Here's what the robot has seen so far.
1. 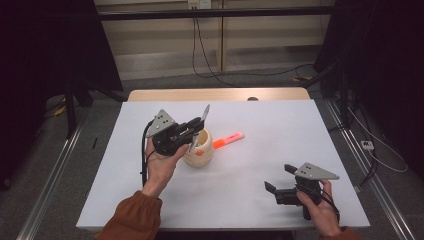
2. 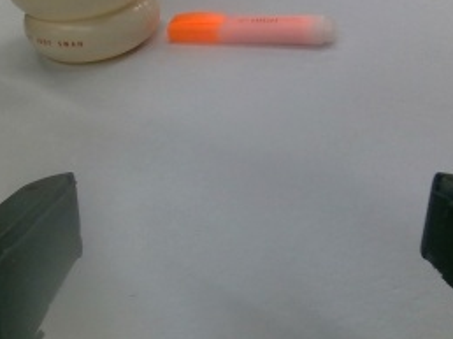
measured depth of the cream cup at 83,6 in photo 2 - 24.3 centimeters.
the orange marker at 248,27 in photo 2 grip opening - 2.0 centimeters.
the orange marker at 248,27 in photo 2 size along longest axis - 11.9 centimeters.
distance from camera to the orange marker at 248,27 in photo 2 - 26.8 centimeters.
